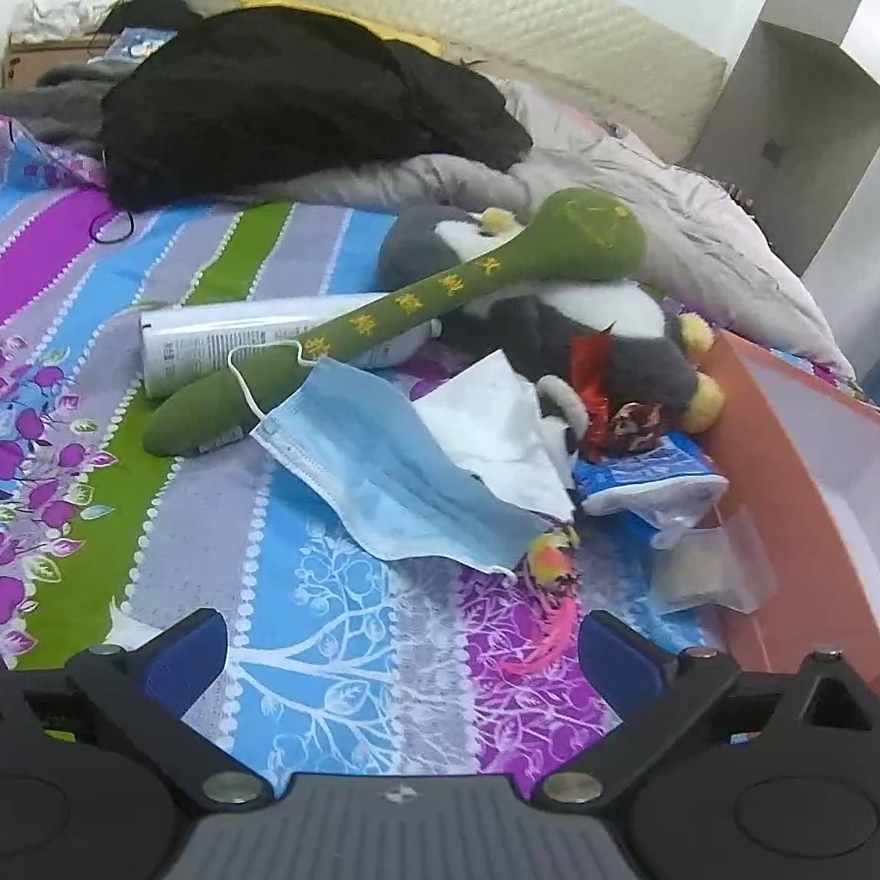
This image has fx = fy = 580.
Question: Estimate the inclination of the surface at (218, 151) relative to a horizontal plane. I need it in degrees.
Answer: 85 deg

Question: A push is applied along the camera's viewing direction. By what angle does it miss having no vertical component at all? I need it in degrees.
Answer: 41 deg

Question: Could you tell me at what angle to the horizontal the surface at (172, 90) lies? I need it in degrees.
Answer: 37 deg

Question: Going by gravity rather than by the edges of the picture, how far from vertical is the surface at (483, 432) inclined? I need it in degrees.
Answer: 75 deg

